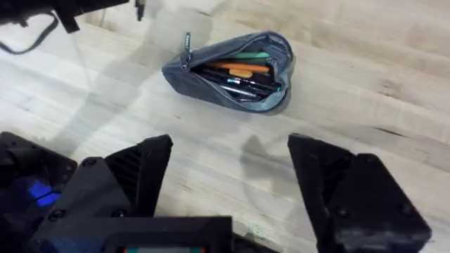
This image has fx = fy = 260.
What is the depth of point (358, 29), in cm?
45.6
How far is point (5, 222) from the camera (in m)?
0.56
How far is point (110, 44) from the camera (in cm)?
54.4
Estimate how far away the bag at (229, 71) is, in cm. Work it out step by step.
Real size: about 22.3 cm
Opposite edges: (162, 71), (291, 71)
Apparent size = 291 - 162 = 129 px
Depth = focal length * real size / apparent size = 260 * 22.3 / 129 = 44.9 cm
